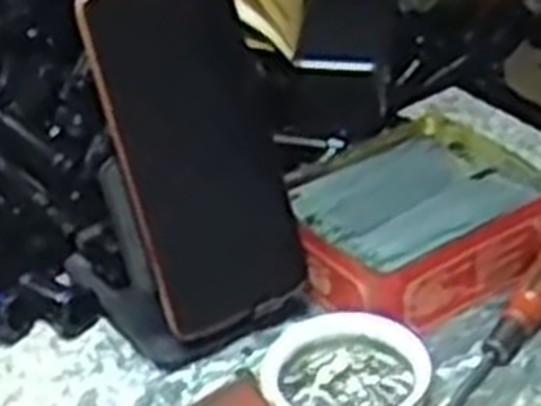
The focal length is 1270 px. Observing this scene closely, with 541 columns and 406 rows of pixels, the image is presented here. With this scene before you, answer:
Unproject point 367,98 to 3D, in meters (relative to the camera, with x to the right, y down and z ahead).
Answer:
(0.057, -0.062, 0.748)

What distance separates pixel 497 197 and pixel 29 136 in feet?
0.861

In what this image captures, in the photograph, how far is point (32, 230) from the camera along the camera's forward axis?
0.684 metres

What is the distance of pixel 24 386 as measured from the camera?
24.35 inches

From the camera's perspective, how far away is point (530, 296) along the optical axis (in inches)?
24.47

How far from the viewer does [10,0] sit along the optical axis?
0.798 metres

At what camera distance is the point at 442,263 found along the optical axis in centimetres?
62.3

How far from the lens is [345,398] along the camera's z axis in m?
0.579

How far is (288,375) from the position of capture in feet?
1.936

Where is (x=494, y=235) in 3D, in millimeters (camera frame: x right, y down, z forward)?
(112, 16, 631)

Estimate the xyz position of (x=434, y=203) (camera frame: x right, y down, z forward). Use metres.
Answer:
(0.086, 0.001, 0.664)

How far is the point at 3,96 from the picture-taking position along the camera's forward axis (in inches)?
28.89

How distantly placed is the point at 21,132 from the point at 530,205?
284mm

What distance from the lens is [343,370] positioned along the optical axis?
1.945ft
